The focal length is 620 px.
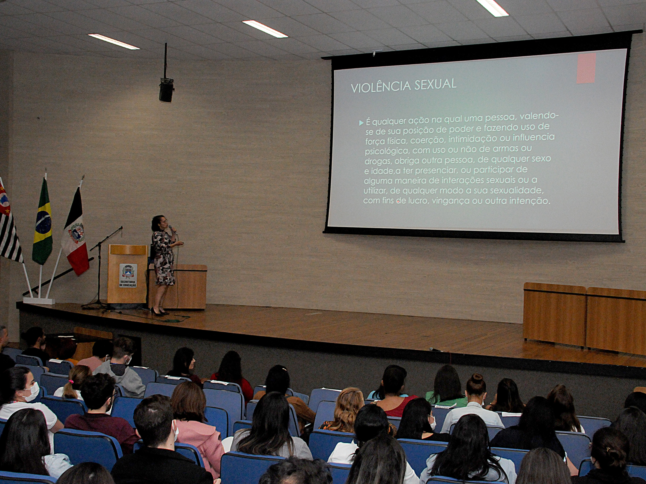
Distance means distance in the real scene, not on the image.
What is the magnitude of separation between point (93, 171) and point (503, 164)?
6608mm

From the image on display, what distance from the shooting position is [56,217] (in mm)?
10426

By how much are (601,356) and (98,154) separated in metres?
8.20

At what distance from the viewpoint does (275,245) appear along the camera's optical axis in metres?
10.00

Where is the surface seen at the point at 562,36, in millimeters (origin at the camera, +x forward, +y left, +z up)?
(8188, -3154, 2705)

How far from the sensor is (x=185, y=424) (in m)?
3.17

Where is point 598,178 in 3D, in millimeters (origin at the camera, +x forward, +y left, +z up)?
(8041, -3554, 825)

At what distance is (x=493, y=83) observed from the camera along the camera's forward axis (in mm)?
8631

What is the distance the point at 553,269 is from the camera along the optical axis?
27.8 feet

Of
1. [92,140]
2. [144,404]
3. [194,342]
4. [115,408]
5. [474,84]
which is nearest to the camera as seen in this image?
[144,404]

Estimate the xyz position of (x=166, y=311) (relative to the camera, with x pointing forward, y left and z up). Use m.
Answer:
(8.79, 2.21, -0.99)

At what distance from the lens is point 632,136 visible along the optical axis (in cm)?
806

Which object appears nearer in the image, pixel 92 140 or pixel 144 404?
pixel 144 404

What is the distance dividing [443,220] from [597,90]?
8.53ft

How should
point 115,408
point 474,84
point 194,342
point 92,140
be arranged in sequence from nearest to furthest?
1. point 115,408
2. point 194,342
3. point 474,84
4. point 92,140

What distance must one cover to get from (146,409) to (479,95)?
7.40 metres

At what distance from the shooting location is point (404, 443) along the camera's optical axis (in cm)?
297

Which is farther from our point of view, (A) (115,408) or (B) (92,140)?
(B) (92,140)

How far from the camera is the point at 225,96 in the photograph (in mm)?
10183

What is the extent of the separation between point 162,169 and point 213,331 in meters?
4.01

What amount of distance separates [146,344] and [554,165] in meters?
5.78

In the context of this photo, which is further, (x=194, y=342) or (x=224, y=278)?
(x=224, y=278)

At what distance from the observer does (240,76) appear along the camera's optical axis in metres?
10.1
